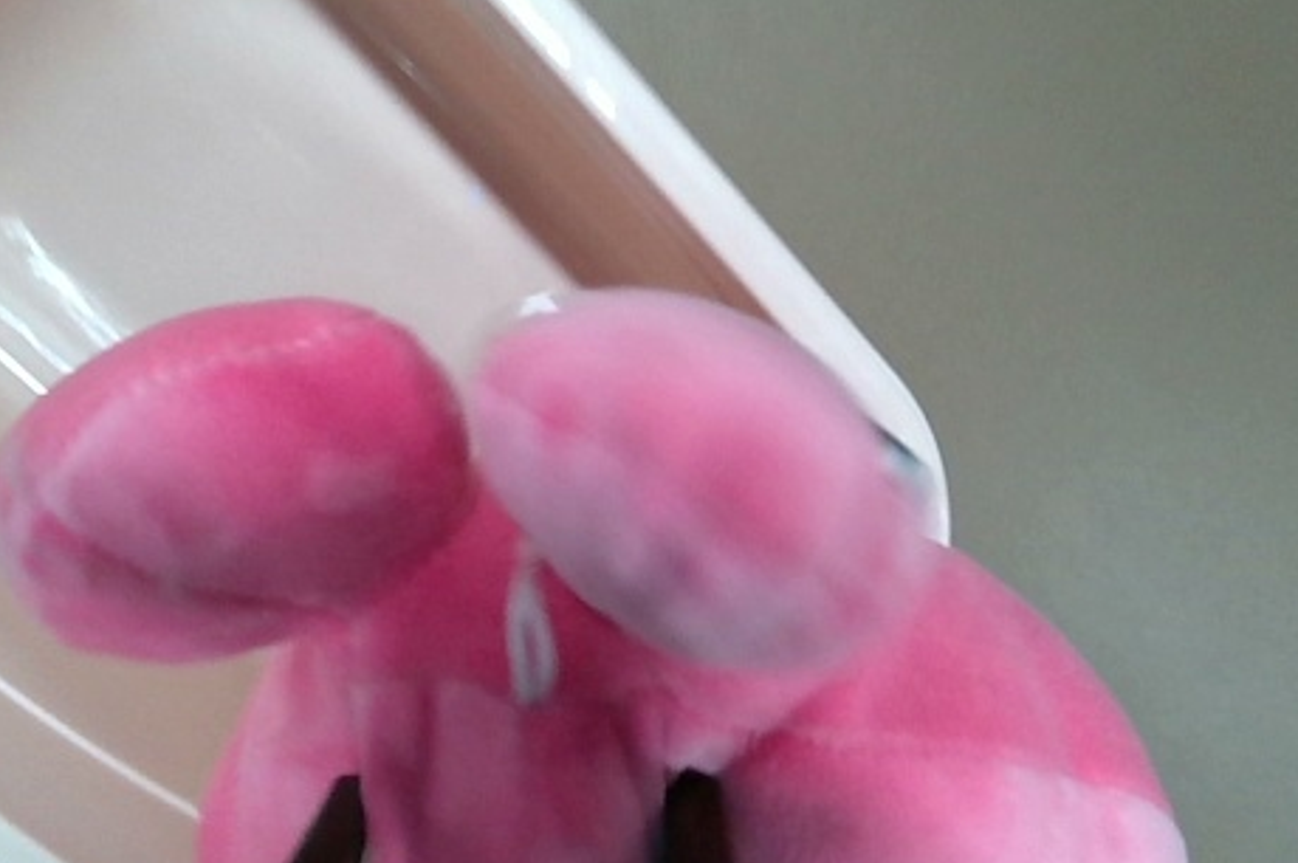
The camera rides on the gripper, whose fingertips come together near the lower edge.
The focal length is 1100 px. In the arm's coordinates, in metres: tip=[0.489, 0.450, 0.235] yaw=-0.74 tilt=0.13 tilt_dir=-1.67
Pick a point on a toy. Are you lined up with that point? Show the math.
Toy: at (630, 585)
Where the gripper would land: (533, 844)
Offset right in the image ≈ 0.013 m
Offset up in the image ≈ 0.045 m
Image right, in the arm's axes = (cos(yaw), sin(yaw)) = (cos(-0.74), sin(-0.74)) = (0.738, -0.674)
Image up, in the arm's axes = (-sin(yaw), cos(yaw)) = (0.674, 0.738)
Move = offset right × image right + offset up × image up = 0.013 × (0.738, -0.674) + 0.045 × (0.674, 0.738) = (0.040, 0.024) m
New position = tip + move = (0.489, 0.450) + (0.040, 0.024) = (0.529, 0.474) m
Length of the move = √(0.040² + 0.024²) = 0.047 m
Lined up (within 0.02 m)? 0.047 ≥ 0.02, so no
